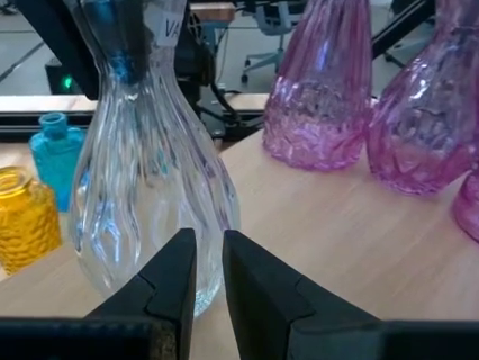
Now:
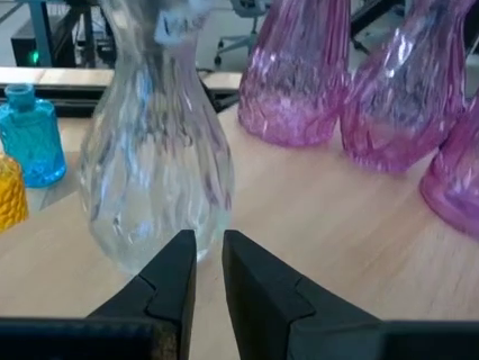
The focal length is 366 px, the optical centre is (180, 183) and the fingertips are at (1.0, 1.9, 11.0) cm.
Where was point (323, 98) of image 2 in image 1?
[347, 122]
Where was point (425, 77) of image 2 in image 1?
[452, 99]
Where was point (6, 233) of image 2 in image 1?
[43, 260]
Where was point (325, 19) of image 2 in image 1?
[346, 45]
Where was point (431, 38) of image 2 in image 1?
[455, 62]
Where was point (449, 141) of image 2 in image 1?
out of view
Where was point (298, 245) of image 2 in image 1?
[325, 271]
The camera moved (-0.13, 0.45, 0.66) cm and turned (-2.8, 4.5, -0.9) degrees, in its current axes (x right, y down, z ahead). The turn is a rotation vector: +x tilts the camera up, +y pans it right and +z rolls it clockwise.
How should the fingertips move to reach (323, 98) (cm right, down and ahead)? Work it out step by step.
In image 1: (347, 122)
Lens distortion: small
Without the rotation = (347, 122) rotated by (2.8, -4.5, 0.9) degrees = (316, 108)
Disparity in y = 108 - 98 = 10 px
Pixels from centre = 108 - 183 = -75 px
Depth = (focal length * move down - pixels from centre * move ahead) / disparity = (366 * 0.45 - (-75) * 0.66) / 10 = (164.7 - (-49.5)) / 10 = 214.2 / 10 = 21.4 cm
Right of the camera = (x - centre x) * depth / focal length = (323 - 180) * 21.4 / 366 = 8.4 cm
Down from the camera = (y - centre y) * depth / focal length = (98 - 183) * 21.4 / 366 = -5.0 cm
From the fingertips = (right, down, depth) - fingertips = (8.4, -5.0, 21.4) - (1.0, 1.9, 11.0) = (7.4, -6.9, 10.4) cm
Would the fingertips close on that exact spot? no
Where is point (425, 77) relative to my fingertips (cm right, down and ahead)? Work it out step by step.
In image 1: (452, 99)
Lens distortion: small
Without the rotation = (452, 99) rotated by (2.8, -4.5, 0.9) degrees = (414, 89)
Disparity in y = 89 - 77 = 12 px
Pixels from centre = 89 - 183 = -94 px
Depth = (focal length * move down - pixels from centre * move ahead) / disparity = (366 * 0.45 - (-94) * 0.66) / 12 = (164.7 - (-62.04)) / 12 = 226.74 / 12 = 18.9 cm
Right of the camera ~ 12.9 cm
Down from the camera ~ -5.6 cm
From the fingertips = (right, down, depth) - fingertips = (12.9, -5.6, 18.9) - (1.0, 1.9, 11.0) = (11.9, -7.5, 7.9) cm
Would the fingertips close on that exact spot? no
